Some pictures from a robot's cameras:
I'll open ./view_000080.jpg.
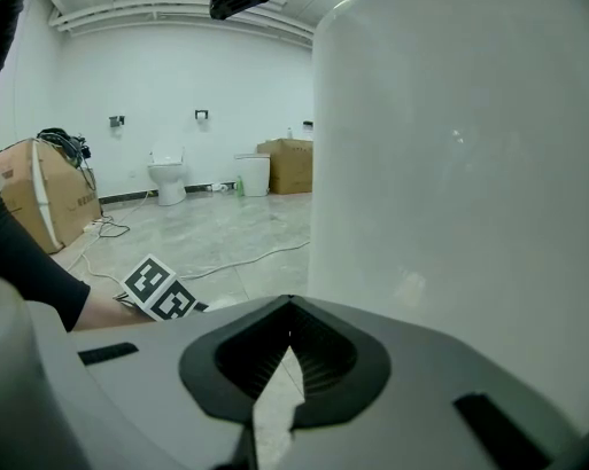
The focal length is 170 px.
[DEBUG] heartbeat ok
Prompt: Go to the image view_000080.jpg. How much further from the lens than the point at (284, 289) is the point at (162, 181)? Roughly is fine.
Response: about 79 cm

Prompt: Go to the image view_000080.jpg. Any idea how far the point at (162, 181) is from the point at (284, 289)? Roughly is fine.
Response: about 158 cm

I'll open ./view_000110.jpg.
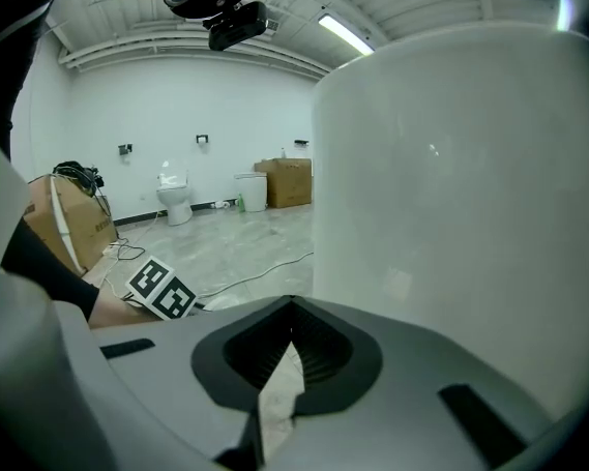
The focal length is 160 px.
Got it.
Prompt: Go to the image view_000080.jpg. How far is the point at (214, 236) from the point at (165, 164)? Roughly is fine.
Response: about 100 cm

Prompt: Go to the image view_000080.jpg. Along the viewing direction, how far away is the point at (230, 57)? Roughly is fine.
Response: about 157 cm

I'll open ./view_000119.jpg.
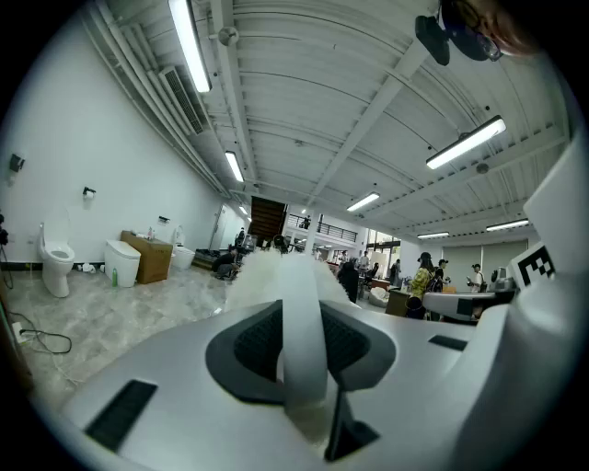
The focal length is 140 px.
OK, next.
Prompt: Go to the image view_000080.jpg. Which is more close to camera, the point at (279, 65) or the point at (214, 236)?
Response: the point at (214, 236)

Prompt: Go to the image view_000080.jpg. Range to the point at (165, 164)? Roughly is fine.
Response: about 122 cm

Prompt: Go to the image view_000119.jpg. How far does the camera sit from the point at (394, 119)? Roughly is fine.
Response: about 119 cm

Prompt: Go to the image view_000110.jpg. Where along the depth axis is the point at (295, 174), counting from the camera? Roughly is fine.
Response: about 192 cm

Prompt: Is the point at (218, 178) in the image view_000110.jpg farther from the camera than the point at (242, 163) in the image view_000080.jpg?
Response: yes

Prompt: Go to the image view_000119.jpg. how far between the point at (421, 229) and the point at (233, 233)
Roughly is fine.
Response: about 731 cm

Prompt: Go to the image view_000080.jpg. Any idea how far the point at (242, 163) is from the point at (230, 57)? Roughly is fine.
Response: about 172 cm

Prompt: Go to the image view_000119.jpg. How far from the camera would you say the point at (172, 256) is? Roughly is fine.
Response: about 216 cm

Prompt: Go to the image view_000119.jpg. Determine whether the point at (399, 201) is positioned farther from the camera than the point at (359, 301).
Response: no

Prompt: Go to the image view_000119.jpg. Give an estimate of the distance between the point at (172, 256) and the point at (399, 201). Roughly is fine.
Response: about 503 cm

